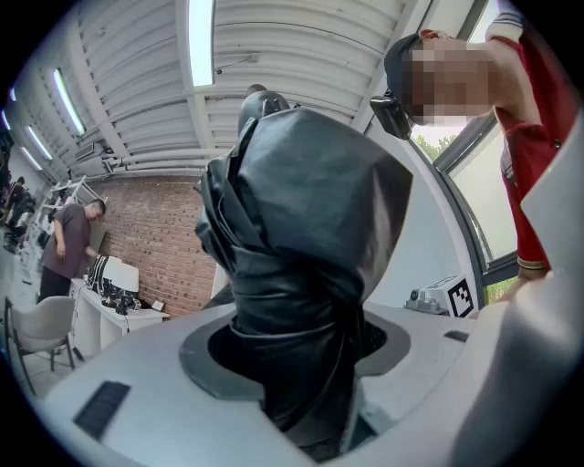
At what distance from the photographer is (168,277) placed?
115.9cm

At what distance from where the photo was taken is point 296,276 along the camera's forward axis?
6.8cm

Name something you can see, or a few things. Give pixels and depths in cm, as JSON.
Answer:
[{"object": "bunched black fabric", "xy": [300, 238], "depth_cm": 6.6}]

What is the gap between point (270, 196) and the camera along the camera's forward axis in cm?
6.6

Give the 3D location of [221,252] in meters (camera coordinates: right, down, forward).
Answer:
(-0.041, 0.011, 0.073)

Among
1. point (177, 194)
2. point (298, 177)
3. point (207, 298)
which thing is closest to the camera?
point (298, 177)

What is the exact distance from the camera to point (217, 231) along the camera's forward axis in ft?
0.234

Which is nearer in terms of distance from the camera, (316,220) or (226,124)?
(316,220)

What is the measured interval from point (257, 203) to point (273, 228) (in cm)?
1.5

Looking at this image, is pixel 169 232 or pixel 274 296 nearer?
pixel 274 296

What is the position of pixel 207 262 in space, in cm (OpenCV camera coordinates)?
(-93.5, 32.1, 133.0)

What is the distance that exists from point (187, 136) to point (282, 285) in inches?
101.34

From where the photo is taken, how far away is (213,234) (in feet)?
0.233

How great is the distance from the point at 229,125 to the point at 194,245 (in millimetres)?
1611

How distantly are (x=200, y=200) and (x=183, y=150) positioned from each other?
0.702 metres

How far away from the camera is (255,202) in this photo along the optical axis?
6.8 cm

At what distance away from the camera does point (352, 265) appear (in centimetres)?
6.4

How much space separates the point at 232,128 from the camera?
1.507 meters
